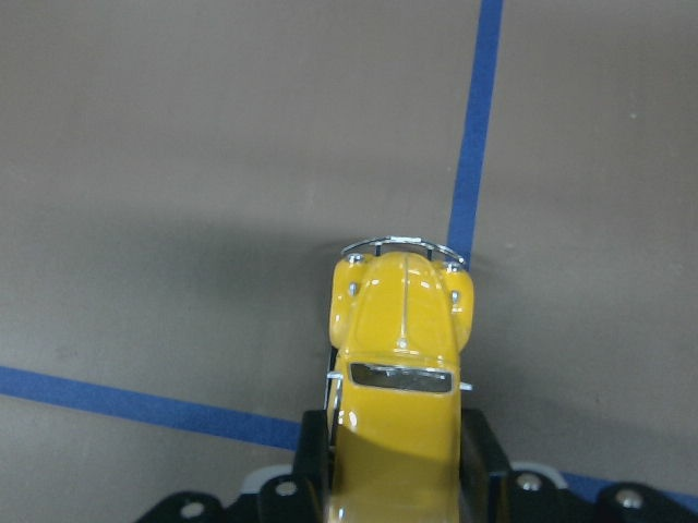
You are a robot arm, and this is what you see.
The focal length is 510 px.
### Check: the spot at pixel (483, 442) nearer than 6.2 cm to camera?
no

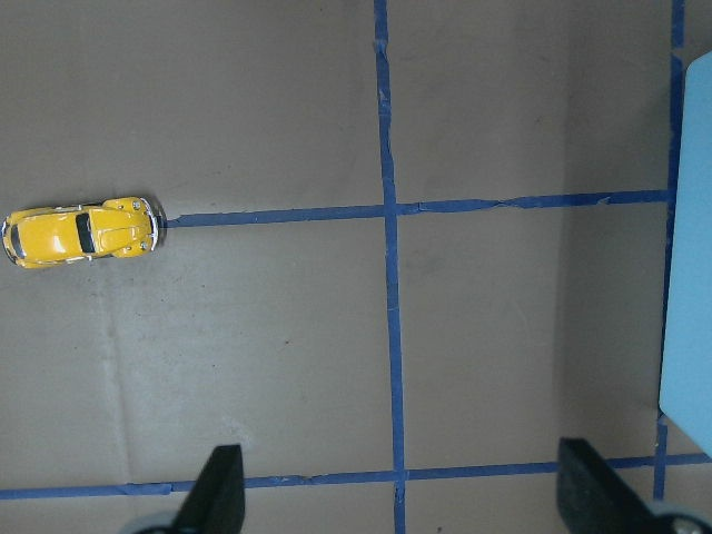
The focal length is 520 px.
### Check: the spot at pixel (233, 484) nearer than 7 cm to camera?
no

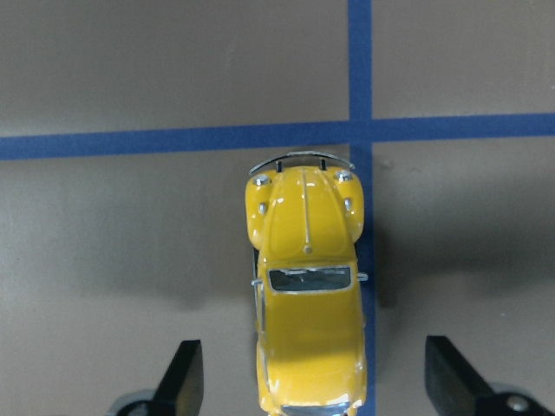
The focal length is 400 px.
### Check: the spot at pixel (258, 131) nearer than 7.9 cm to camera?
no

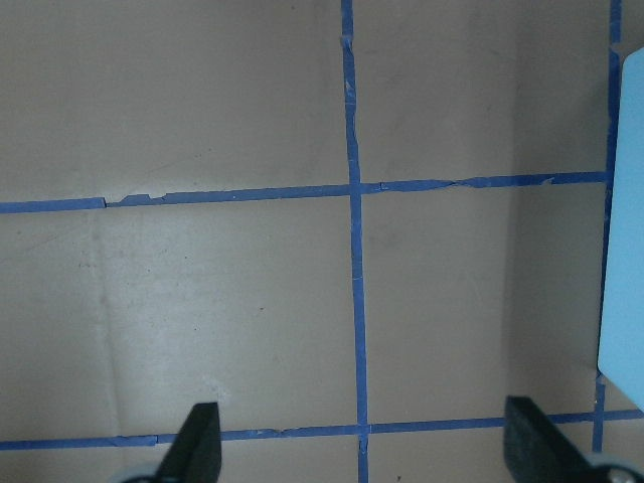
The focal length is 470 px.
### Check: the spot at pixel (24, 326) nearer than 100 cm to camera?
yes

